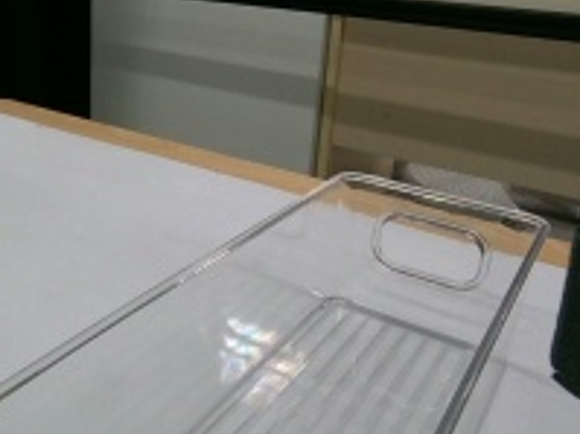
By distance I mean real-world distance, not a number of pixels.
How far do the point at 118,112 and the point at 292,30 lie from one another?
649 millimetres

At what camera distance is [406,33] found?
4.731 ft

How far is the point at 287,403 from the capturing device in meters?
0.268

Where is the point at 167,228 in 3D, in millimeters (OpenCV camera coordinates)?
(-82, 8, 416)

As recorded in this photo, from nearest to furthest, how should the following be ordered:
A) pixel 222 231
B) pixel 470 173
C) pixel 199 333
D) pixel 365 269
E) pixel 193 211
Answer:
pixel 199 333 → pixel 365 269 → pixel 222 231 → pixel 193 211 → pixel 470 173

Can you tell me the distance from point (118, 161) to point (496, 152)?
1100mm

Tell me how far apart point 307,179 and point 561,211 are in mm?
1672

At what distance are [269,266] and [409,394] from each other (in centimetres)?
8.3

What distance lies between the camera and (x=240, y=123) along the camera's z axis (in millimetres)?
1700

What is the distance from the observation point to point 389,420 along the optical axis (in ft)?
0.875

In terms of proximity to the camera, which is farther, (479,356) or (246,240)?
(246,240)

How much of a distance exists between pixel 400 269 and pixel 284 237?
8.2 cm

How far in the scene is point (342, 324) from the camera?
0.327 meters

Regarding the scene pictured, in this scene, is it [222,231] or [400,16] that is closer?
[222,231]

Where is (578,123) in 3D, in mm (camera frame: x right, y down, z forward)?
(576, -189, 1347)

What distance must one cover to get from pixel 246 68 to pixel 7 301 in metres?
1.383

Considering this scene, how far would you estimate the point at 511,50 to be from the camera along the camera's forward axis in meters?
1.355

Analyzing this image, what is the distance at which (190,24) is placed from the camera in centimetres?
166.3

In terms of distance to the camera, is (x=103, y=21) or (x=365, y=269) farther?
(x=103, y=21)

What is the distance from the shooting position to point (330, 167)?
5.492 feet

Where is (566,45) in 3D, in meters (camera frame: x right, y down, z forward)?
(0.536, -0.337, 1.303)

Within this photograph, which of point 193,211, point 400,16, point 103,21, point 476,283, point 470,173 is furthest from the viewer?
point 103,21

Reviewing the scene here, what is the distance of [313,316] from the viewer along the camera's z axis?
0.330 meters
